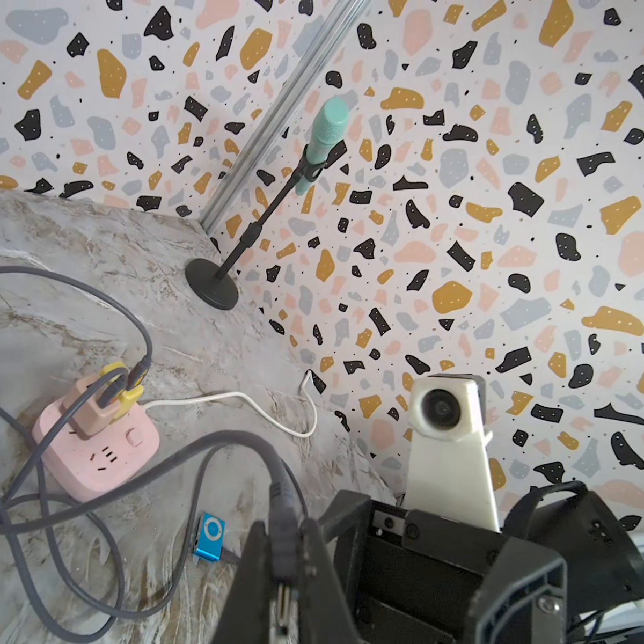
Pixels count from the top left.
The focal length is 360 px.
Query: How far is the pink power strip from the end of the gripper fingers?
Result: 29.8 centimeters
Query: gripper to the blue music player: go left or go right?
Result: left
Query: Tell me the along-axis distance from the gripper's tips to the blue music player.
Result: 20.2 centimeters
